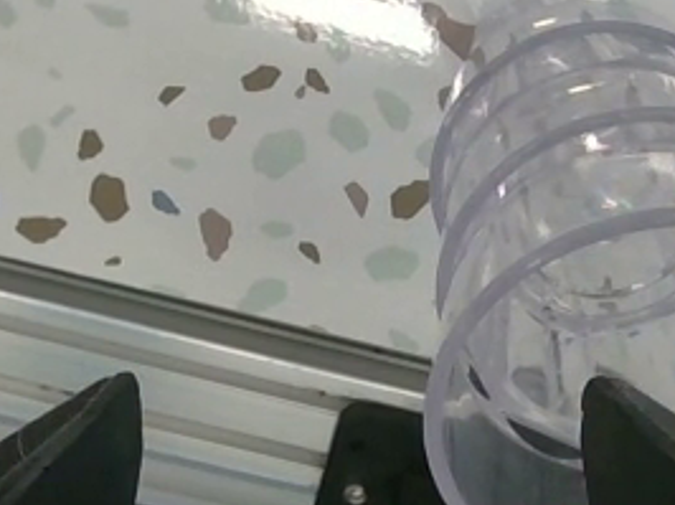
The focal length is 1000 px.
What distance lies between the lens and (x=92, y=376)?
15.89 inches

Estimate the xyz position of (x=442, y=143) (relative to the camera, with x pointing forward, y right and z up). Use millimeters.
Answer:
(337, 36, 37)

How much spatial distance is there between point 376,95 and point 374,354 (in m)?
0.104

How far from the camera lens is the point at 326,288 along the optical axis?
37.9cm

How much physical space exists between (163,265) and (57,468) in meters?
0.276

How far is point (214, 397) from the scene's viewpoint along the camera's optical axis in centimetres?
40.2

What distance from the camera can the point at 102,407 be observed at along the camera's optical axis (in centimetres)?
12.7

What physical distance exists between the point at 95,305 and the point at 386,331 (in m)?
0.113

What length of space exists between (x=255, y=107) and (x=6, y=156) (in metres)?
0.094

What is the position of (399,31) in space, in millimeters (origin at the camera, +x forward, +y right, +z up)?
(333, 21, 73)

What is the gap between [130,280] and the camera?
1.263 ft

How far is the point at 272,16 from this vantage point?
1.097 feet

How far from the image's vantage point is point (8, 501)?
9.5 centimetres

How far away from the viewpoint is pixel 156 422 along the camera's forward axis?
41.0 centimetres

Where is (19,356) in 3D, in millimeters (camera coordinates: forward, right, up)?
(402, -127, -42)

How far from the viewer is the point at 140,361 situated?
1.307ft
